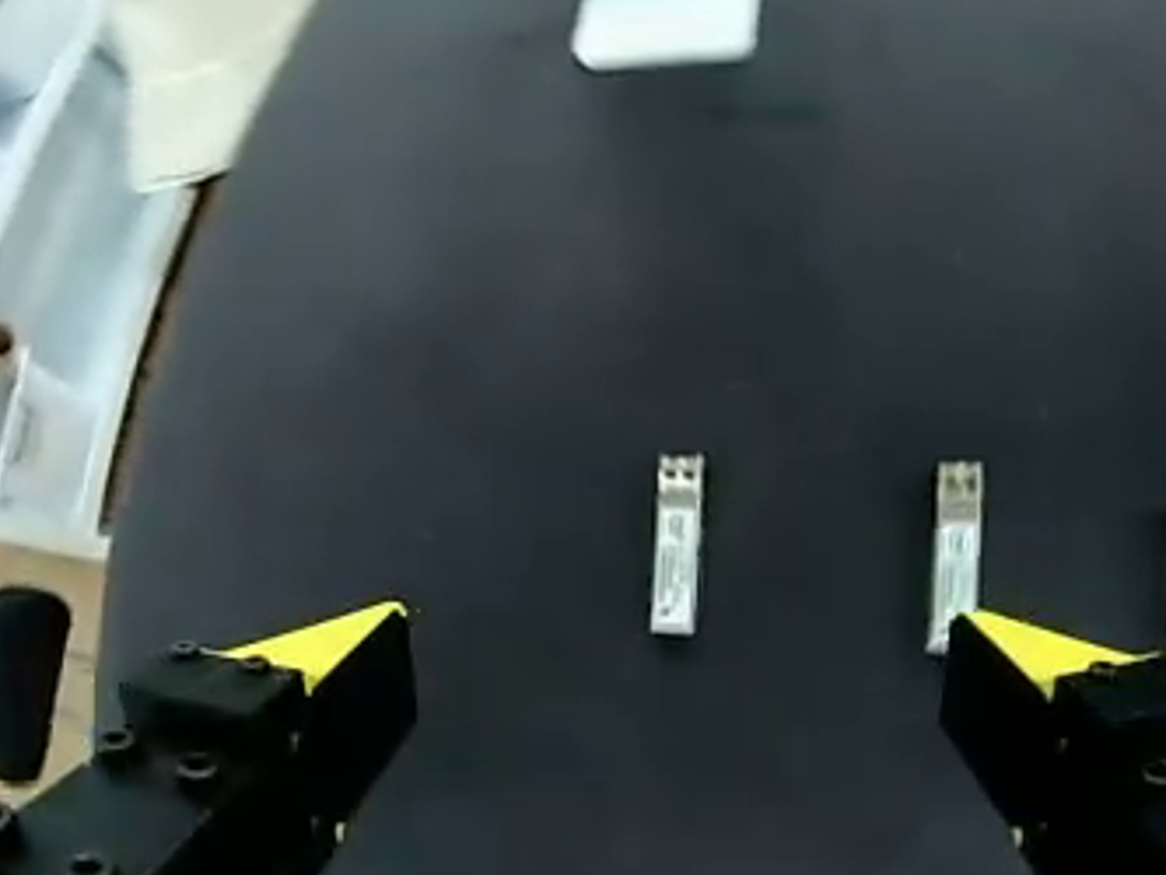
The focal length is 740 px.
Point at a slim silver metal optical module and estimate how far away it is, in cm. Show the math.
Location: (677, 470)
Edges: (672, 636), (682, 457)
Size in the image = √((682 − 672)² + (636 − 457)²) = 179 px
True size ≈ 5.7 cm
Distance = focal length × true size / size in the image = 740 × 5.7 / 179 = 23.6 cm
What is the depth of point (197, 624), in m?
0.26
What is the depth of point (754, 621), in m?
0.21
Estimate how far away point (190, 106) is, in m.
1.02
